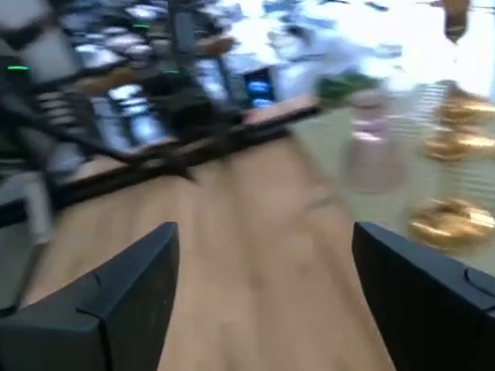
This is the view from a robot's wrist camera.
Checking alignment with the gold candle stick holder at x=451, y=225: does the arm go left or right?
Easy: right.
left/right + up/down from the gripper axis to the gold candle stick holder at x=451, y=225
The gripper should go 163 millimetres to the right and 85 millimetres down.
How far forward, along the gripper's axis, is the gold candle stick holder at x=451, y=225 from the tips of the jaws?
Still 173 millimetres.
